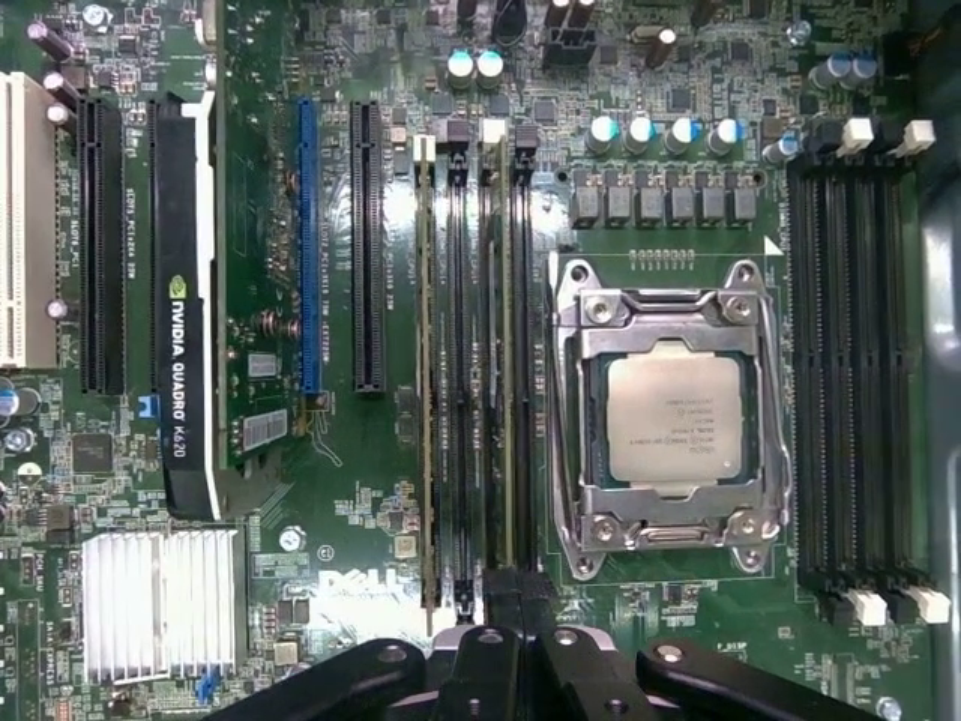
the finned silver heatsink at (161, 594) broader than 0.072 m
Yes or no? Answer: no
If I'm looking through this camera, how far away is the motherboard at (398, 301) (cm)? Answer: I'd estimate 19.0 cm.
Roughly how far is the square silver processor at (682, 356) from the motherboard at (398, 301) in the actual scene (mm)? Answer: Somewhere around 92 mm.
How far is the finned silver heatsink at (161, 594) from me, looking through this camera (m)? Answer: Close to 0.175 m.
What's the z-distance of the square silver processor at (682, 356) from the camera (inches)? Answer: I'd say 7.5 in.
